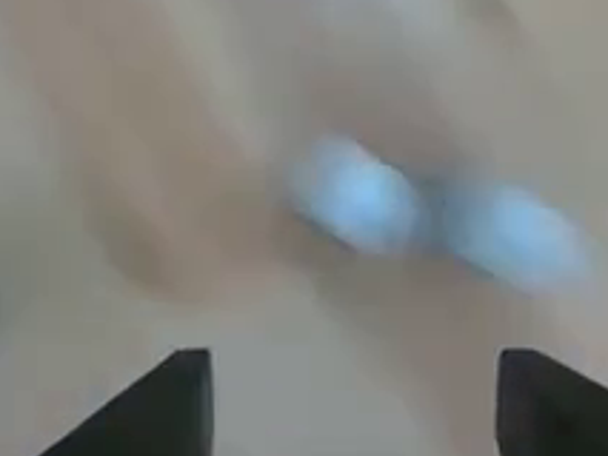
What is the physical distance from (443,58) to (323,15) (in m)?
0.03

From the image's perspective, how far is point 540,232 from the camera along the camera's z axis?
7.38 inches

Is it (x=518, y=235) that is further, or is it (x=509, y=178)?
(x=509, y=178)

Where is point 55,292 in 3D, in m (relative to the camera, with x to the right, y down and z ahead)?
(-0.057, 0.015, 0.208)

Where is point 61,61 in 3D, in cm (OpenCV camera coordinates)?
(-5.4, -3.7, 20.4)

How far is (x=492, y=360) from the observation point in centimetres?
22.4

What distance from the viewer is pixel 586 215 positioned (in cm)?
22.4

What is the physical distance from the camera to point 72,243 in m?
0.21

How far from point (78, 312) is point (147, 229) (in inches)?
0.96

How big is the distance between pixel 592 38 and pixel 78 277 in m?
0.13

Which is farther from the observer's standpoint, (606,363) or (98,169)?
(606,363)

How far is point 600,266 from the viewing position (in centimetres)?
22.6

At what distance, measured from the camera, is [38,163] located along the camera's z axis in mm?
205

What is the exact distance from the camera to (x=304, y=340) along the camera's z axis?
0.22 m

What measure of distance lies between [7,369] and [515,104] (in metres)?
0.13

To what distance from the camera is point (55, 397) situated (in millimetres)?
210

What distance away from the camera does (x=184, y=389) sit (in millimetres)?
93

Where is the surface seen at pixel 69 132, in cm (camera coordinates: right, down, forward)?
(-5.3, -2.1, 20.5)

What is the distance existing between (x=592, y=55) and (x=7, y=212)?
0.462 feet

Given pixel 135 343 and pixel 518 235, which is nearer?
pixel 518 235
